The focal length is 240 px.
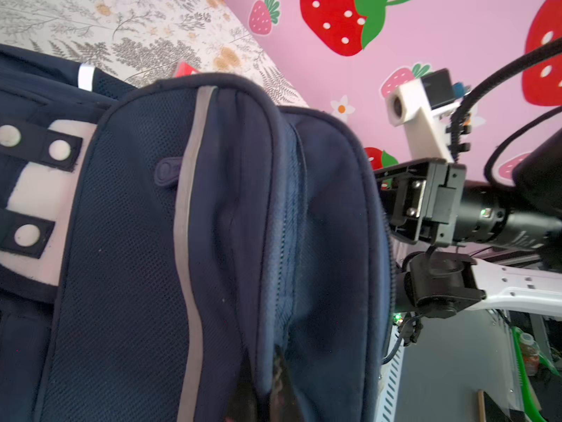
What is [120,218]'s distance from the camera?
0.437 ft

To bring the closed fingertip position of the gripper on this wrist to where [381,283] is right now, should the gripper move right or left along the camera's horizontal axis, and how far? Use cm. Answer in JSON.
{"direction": "right", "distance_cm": 4.3}

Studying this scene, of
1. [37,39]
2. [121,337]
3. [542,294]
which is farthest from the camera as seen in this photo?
[542,294]

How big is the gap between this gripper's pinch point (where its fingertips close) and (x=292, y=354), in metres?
0.013

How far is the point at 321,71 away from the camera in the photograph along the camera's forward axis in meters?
0.588

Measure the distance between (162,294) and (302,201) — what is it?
3.54 inches

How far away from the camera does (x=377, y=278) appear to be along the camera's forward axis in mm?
86

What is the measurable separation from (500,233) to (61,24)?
550 millimetres

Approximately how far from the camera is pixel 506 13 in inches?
16.68

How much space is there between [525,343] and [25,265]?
112.8cm

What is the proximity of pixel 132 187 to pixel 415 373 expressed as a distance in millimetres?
532

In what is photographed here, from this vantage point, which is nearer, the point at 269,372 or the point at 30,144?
the point at 269,372

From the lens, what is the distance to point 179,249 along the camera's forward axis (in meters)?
0.118

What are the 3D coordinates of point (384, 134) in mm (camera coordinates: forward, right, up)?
(604, 251, 172)

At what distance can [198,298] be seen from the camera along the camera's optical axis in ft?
0.367

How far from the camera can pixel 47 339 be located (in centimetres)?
14.4

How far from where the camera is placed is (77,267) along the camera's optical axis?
0.438 ft

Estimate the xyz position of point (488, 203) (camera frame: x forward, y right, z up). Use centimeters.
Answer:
(21.6, 17.7, 0.5)

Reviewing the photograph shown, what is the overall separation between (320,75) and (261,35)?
17.7 centimetres

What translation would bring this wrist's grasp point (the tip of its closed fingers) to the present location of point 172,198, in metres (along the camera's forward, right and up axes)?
(0.034, -0.052, 0.061)

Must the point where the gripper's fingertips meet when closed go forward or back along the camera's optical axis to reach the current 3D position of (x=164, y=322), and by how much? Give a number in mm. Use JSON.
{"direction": "forward", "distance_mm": 28}

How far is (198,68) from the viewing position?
0.417m

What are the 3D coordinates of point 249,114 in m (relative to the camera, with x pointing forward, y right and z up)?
(0.100, -0.014, 0.038)

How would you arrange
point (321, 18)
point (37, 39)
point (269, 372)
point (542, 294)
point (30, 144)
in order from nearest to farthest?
1. point (269, 372)
2. point (30, 144)
3. point (37, 39)
4. point (542, 294)
5. point (321, 18)

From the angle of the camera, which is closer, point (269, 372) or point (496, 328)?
point (269, 372)

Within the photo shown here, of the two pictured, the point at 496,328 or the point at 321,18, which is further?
the point at 496,328

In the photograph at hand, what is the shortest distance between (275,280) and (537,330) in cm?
114.8
